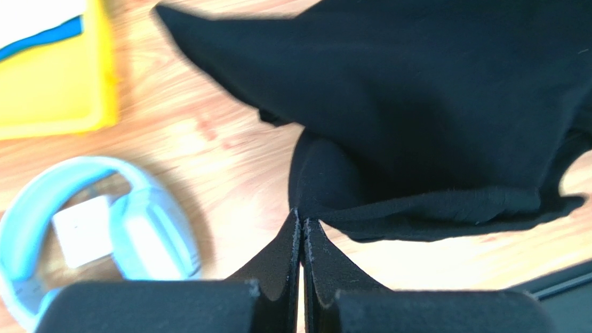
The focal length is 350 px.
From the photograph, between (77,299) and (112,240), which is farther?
(112,240)

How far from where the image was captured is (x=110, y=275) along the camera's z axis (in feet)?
1.294

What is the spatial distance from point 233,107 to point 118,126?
0.136 m

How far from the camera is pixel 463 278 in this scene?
0.392m

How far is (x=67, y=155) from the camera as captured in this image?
0.406m

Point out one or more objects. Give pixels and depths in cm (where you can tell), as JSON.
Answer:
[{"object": "cloth", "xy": [439, 81]}, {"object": "yellow tray", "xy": [38, 90], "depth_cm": 41.0}]

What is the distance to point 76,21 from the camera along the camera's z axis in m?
0.405

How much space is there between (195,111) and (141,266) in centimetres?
18.6

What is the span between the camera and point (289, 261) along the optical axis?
90 mm

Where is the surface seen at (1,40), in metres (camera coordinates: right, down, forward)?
(-0.326, -0.140, 0.391)

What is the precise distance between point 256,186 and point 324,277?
32.8cm

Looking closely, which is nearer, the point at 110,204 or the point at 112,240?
the point at 112,240

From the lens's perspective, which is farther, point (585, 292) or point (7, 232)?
point (585, 292)

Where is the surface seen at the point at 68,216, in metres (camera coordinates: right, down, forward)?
(-0.224, 0.049, 0.343)

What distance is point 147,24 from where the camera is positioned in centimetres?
41.8

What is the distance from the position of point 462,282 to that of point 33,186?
47.9 centimetres

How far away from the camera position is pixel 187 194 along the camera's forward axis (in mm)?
402

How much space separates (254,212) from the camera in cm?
40.0
